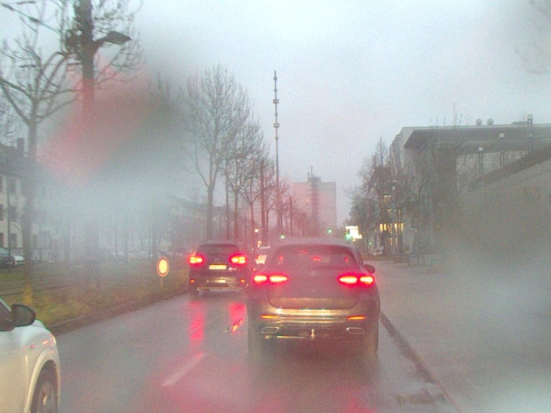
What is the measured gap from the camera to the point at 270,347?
1131 cm

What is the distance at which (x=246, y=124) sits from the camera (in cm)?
4593

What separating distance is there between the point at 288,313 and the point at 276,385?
906 millimetres

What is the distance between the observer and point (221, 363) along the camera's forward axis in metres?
11.3

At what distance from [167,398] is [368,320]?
11.2 feet

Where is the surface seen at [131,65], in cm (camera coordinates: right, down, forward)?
(-308, -287, 1897)

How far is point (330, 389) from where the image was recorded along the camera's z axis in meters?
11.2

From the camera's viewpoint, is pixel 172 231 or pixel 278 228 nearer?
pixel 278 228

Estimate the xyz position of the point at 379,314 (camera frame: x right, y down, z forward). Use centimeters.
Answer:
(136, 134, 1129)

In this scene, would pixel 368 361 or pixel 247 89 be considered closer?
pixel 368 361

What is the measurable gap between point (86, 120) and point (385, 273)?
39.9 ft

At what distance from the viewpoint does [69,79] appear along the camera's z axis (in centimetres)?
1840

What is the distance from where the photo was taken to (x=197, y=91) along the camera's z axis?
144 ft

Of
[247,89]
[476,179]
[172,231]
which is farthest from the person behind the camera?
[476,179]

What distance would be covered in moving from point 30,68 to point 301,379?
33.8ft

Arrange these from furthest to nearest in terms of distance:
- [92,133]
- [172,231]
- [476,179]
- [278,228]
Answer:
[476,179] > [172,231] > [92,133] > [278,228]

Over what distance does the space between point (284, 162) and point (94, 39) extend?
28.0 feet

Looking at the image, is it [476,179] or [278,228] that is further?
[476,179]

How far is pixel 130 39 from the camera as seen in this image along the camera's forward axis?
19.2 m

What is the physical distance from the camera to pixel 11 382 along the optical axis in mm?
5636

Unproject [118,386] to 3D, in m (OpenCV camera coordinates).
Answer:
(-1.72, 1.89, 9.62)

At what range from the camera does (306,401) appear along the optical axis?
1121 centimetres

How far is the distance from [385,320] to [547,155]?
41228 mm
